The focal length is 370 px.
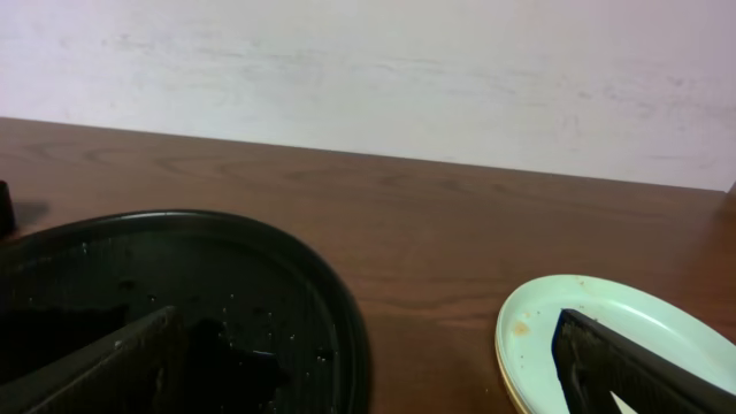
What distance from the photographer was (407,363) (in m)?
0.280

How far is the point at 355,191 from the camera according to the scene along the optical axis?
1.659 ft

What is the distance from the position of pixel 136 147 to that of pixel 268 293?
394mm

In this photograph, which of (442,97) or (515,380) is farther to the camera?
(442,97)

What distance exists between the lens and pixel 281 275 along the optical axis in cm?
34.5

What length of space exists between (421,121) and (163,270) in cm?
41.2

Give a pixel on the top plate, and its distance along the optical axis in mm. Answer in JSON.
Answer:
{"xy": [541, 349], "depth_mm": 285}

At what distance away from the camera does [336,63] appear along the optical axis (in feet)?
1.773

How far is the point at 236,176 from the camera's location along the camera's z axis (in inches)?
20.15

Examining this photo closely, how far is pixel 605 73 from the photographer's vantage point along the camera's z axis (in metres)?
0.530

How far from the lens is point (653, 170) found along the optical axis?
598 mm

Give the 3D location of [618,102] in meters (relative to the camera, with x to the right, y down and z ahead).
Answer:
(0.376, -0.152, 0.549)

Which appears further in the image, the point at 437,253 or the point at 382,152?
the point at 382,152

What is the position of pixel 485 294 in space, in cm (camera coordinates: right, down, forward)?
(11.4, 8.5, 35.1)

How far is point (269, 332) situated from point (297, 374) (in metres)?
0.044

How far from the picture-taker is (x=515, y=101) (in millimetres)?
559

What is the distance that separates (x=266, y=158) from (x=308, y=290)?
301 millimetres
